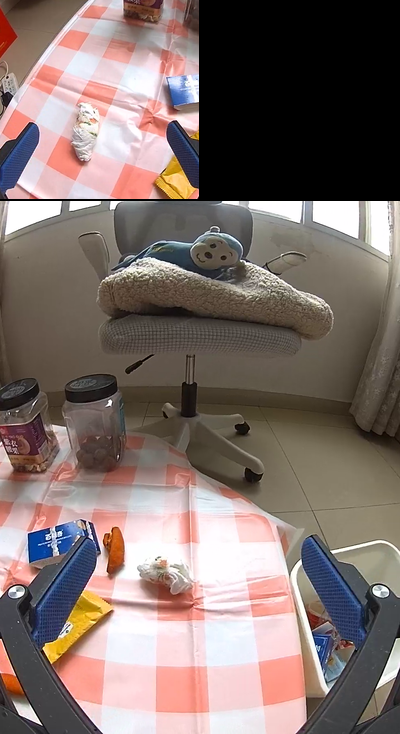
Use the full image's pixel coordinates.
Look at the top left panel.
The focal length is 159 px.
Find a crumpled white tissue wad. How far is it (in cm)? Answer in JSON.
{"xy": [85, 131], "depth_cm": 21.4}
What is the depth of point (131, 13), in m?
0.36
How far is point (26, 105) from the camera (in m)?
0.28
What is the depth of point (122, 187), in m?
0.19
